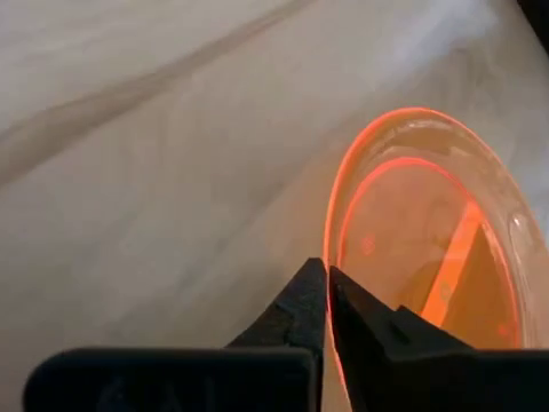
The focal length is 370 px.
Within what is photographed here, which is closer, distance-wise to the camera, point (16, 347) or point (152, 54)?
point (16, 347)

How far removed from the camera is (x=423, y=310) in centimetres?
13.7

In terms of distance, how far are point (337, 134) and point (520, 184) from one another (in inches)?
5.93

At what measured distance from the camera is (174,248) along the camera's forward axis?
81 millimetres

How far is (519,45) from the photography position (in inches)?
10.75

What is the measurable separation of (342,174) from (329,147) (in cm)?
1.1

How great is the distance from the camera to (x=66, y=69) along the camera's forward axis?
82mm

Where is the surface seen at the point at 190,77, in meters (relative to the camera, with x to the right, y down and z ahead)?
(-0.022, -0.034, 0.099)

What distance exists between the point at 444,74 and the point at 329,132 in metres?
0.10

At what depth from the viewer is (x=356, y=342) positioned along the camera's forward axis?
0.245 feet

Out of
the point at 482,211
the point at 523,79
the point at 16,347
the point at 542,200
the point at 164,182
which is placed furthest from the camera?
the point at 523,79

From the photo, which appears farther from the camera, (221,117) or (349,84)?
(349,84)

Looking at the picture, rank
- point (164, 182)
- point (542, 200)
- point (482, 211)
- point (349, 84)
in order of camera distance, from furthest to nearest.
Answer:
point (542, 200) → point (482, 211) → point (349, 84) → point (164, 182)

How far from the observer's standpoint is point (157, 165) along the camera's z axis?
8.8cm

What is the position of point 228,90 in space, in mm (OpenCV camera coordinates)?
(-13, -32, 105)

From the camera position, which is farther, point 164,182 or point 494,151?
point 494,151

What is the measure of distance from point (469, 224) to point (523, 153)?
8.8 cm

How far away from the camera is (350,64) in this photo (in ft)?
0.46

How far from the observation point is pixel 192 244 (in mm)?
83

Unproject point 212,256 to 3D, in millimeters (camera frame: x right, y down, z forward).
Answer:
(-14, 12, 85)

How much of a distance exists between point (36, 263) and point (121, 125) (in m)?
0.04

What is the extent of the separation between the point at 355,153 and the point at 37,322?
0.10 m

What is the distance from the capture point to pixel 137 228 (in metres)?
0.08
